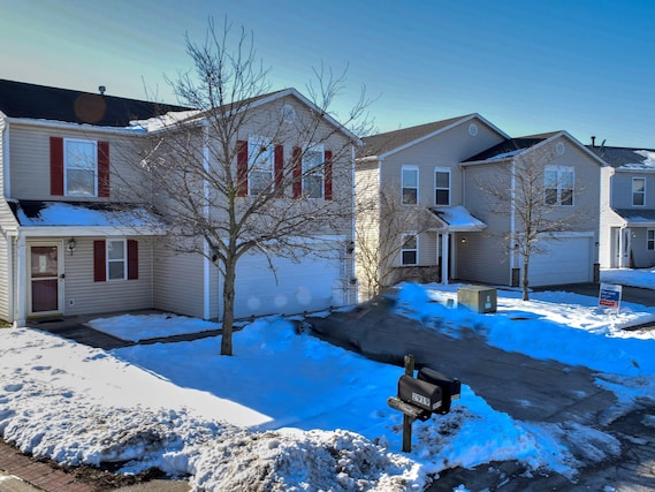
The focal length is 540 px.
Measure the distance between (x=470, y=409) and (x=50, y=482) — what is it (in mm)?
5108

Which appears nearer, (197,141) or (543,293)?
(197,141)

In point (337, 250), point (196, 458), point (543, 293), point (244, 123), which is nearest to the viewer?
point (196, 458)

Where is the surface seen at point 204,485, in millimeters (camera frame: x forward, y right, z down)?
(5240, -1186, 2306)

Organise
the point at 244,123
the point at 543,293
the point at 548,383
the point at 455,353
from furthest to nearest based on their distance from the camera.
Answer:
1. the point at 543,293
2. the point at 244,123
3. the point at 455,353
4. the point at 548,383

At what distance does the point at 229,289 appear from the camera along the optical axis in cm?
1092

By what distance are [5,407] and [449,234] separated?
1995cm

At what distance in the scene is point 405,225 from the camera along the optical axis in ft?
71.0

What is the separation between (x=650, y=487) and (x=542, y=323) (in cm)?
867

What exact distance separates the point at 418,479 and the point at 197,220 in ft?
21.6

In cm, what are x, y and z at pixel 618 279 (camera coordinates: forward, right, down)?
(2532, 1364, 156)

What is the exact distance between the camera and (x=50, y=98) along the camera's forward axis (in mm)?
16862

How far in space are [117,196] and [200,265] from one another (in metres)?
3.35

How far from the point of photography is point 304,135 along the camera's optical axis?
1544 centimetres

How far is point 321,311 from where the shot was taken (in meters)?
17.1

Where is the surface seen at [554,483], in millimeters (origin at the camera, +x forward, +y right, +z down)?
(5794, 2428, 2538)

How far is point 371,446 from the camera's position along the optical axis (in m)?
5.90

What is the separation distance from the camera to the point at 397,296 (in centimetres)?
1936

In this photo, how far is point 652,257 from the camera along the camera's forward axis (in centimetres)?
3066

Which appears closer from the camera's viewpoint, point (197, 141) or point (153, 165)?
point (153, 165)

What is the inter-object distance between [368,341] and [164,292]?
6.71 meters

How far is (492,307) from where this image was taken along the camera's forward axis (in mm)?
15855
